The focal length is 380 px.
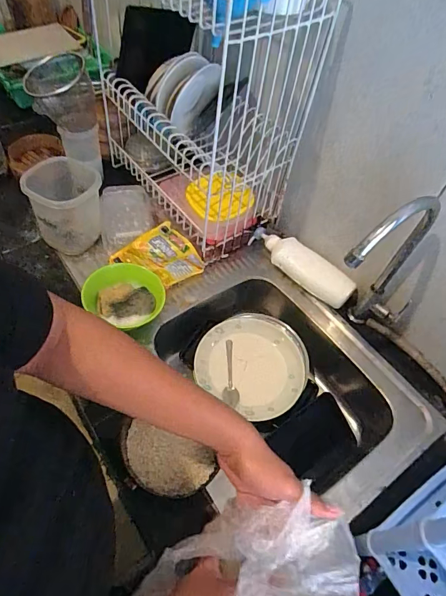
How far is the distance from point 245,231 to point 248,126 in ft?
0.710

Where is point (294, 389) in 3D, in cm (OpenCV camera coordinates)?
(14.0, 18.3, 77.5)

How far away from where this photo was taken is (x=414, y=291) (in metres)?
0.708

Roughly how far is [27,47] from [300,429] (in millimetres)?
1460

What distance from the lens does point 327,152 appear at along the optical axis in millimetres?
731

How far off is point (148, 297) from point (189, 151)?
287mm

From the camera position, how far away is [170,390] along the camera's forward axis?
16.03 inches

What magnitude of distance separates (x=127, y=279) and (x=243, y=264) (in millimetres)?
289

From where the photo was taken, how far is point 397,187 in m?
0.660

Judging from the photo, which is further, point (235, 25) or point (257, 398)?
point (257, 398)

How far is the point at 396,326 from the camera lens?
770mm

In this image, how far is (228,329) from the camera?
33.19 inches

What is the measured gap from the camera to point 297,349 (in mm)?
823

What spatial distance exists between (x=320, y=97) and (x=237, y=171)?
0.205 meters

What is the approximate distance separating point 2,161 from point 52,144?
138mm

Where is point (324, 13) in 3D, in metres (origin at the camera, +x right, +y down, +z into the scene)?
(0.148, -0.418, 0.572)

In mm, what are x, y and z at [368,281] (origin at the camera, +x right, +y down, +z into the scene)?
(290, -33, 793)

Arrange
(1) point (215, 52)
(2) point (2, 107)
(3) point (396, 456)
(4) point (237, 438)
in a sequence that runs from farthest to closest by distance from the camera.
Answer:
(2) point (2, 107), (1) point (215, 52), (3) point (396, 456), (4) point (237, 438)

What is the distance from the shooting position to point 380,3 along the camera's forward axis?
22.09 inches

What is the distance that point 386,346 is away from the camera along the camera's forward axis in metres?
0.794

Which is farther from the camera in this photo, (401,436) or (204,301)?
(204,301)

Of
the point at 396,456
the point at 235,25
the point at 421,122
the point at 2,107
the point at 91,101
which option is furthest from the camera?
the point at 2,107

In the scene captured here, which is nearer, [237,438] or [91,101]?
[237,438]
